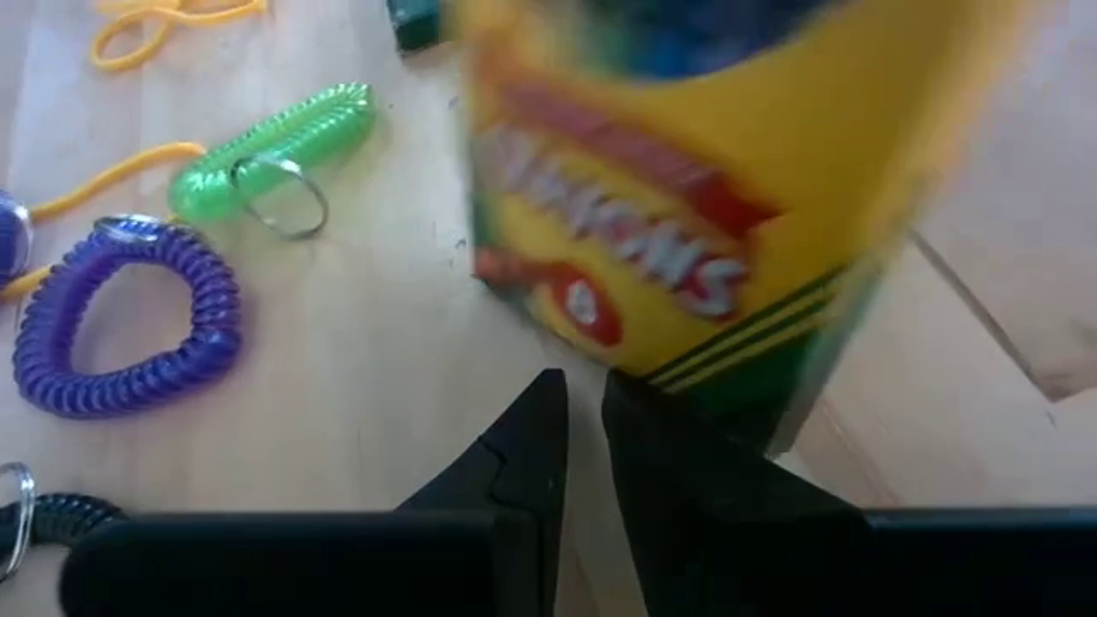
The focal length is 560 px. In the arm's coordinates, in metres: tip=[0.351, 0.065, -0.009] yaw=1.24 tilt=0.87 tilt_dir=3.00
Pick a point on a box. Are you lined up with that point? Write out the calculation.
Box: at (688, 223)
Where the gripper would land if it went straight down: (600, 404)
Error right in the picture ≈ 0.017 m
Error up in the picture ≈ 0.008 m
Picture right, in the arm's axes = (cos(yaw), sin(yaw)) = (cos(1.24), sin(1.24)) = (0.325, 0.946)
Picture up, in the arm's axes = (-sin(yaw), cos(yaw)) = (-0.946, 0.325)
Move = error right · picture right + error up · picture up = 0.017 · (0.325, 0.946) + 0.008 · (-0.946, 0.325) = (-0.002, 0.019) m
New position = tip + move = (0.351, 0.065) + (-0.002, 0.019) = (0.349, 0.084) m
Distance to move = √((-0.002)² + 0.019²) = 0.019 m
Lined up (within 0.02 m)? 0.019 < 0.02, so yes
